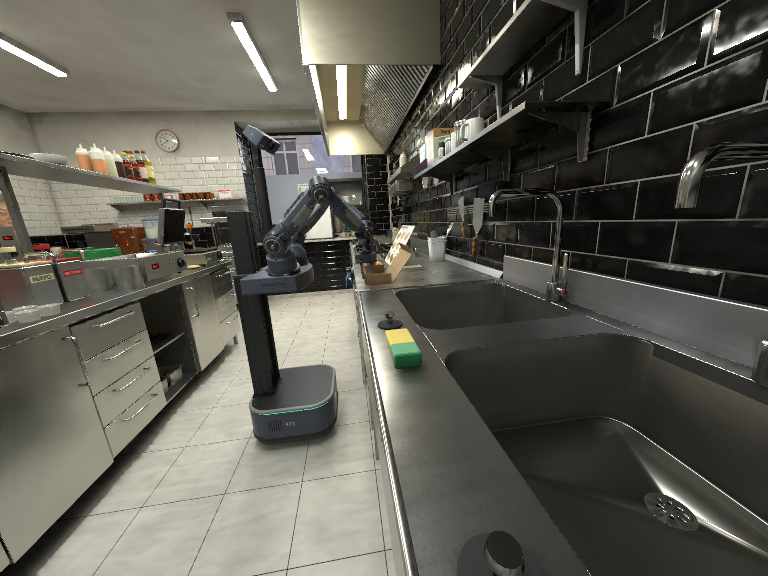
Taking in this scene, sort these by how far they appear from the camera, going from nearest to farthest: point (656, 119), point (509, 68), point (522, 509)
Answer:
point (522, 509) → point (656, 119) → point (509, 68)

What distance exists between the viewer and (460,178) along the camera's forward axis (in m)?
1.80

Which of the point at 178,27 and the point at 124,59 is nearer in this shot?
the point at 178,27

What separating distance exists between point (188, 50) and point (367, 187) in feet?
8.37

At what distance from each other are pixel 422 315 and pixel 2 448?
158.0cm

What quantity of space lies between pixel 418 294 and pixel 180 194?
14.354 feet

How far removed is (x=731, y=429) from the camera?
0.53 m

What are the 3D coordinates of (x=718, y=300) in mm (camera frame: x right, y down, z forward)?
(674, 25, 565)

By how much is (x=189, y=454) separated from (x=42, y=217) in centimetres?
471.0

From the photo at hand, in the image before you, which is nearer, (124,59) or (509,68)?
(509,68)

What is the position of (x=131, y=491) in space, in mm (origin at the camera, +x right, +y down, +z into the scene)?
(-1224, 987, 1360)

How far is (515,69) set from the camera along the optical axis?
117.3cm

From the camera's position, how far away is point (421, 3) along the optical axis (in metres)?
1.87

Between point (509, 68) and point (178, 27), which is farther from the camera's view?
point (178, 27)

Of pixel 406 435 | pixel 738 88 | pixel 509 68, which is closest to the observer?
pixel 406 435

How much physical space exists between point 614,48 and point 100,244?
19.164ft

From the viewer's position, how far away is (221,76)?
318.1cm

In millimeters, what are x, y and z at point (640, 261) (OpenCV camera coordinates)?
(674, -70, 738)

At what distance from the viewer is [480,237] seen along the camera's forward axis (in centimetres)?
160.4

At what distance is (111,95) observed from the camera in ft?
11.37

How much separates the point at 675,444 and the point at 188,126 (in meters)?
5.59

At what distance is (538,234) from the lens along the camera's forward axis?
3.659 feet

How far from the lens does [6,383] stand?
0.98 metres
